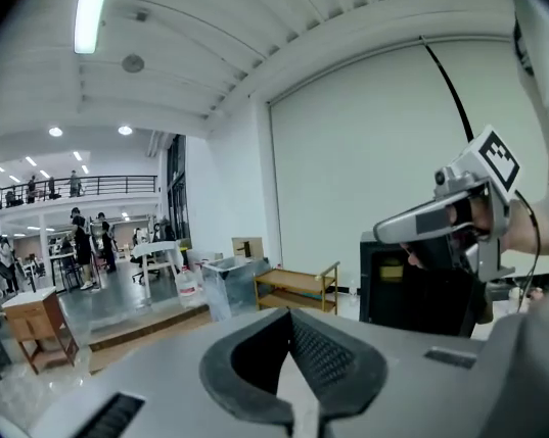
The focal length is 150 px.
[request] In this picture, how far from the camera is the spot at (400, 180) in m?
[reply] Approximately 0.91 m
[request] From the camera's point of view, is the spot at (189, 257) more than 1 m away? Write 1 for yes and 0 for no.
[reply] 1
[request] Would you say the spot at (155, 273) is behind the spot at (225, 226), depth-wise, from the camera's view? Write 1 for yes and 0 for no.
[reply] 1
[request] Work out whether the spot at (332, 106) or the spot at (217, 250) is the more distant one.
[reply] The spot at (217, 250)
[request] Measure how far the spot at (400, 180) and the spot at (225, 226) are from each other. Use m.
[reply] Approximately 2.07 m
[request] How far is the spot at (219, 187) from where the picture was taken in m?
[reply] Approximately 2.21 m
[request] If you stretched a string from the spot at (219, 187) straight to the spot at (217, 250), how long would it be in m?
[reply] Approximately 0.99 m
